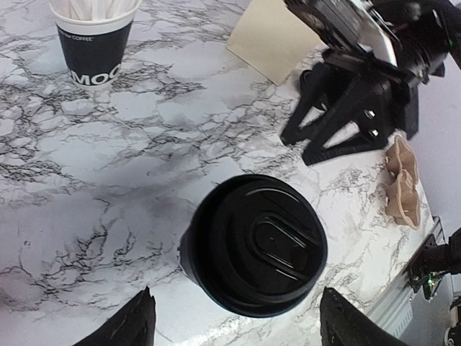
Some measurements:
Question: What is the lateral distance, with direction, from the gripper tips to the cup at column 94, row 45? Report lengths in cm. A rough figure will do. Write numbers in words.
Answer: left: thirteen centimetres

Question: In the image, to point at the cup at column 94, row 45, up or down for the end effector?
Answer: up

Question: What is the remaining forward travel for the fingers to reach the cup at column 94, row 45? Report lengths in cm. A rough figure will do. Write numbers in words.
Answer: fourteen centimetres

